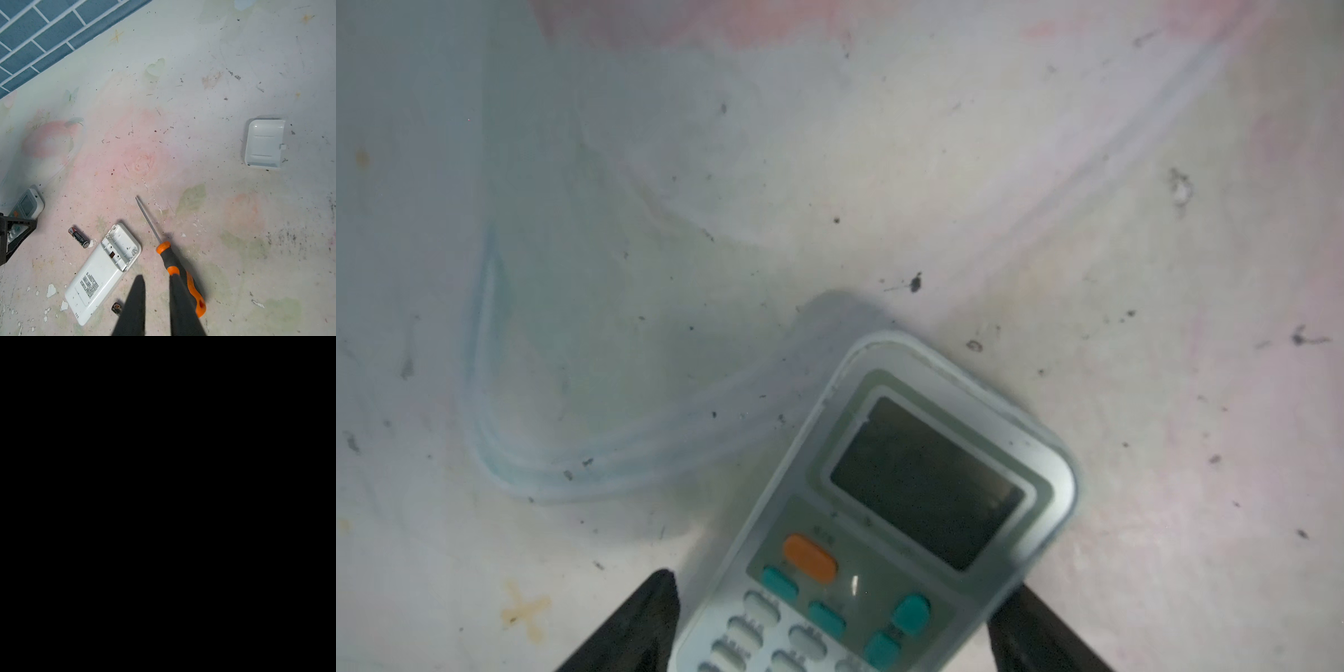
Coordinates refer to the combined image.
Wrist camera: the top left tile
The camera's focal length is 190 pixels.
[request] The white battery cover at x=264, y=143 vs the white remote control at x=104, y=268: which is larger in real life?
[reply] the white remote control
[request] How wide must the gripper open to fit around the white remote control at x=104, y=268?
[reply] 53 mm
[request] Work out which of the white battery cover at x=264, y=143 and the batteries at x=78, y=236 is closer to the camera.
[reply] the white battery cover
